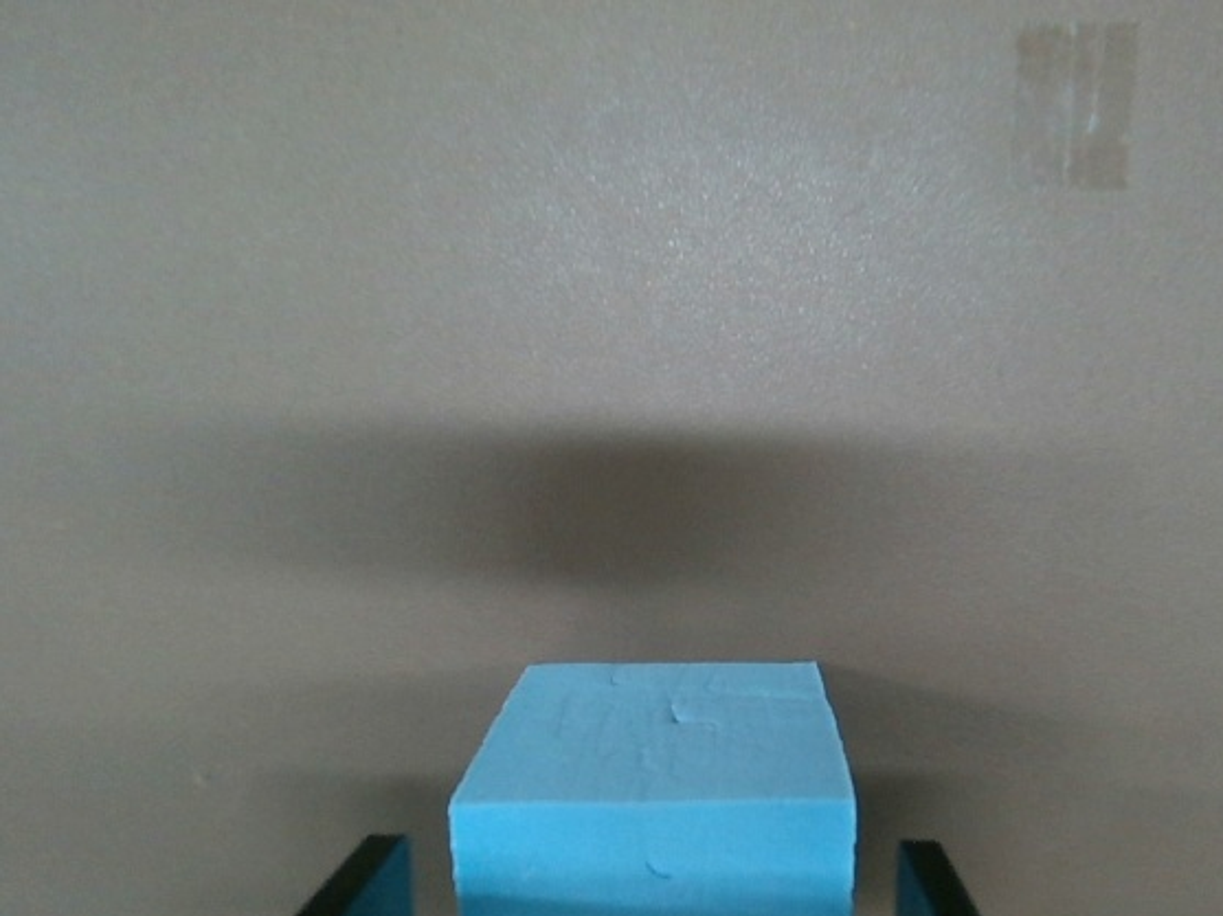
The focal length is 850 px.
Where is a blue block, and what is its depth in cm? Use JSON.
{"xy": [653, 844], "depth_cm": 12.5}
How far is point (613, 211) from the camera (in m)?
0.159
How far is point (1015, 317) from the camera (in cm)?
16.3
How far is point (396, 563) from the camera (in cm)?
17.3
